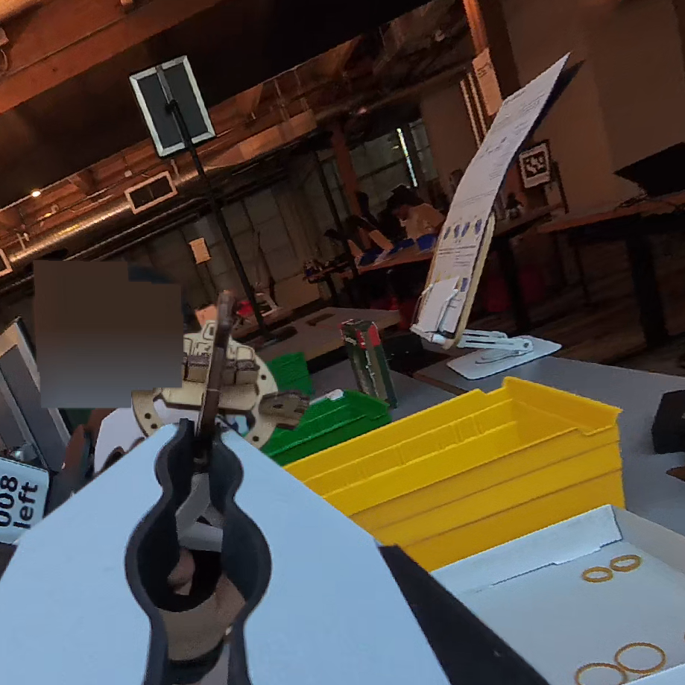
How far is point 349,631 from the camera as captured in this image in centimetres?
7.6

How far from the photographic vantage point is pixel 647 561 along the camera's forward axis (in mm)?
497

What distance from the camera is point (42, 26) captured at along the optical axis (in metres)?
4.781

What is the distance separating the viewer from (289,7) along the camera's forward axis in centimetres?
518.2

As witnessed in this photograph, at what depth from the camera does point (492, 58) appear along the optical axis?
551.9cm

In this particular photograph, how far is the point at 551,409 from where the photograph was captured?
65.7 centimetres

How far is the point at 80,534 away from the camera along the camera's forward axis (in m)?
0.086
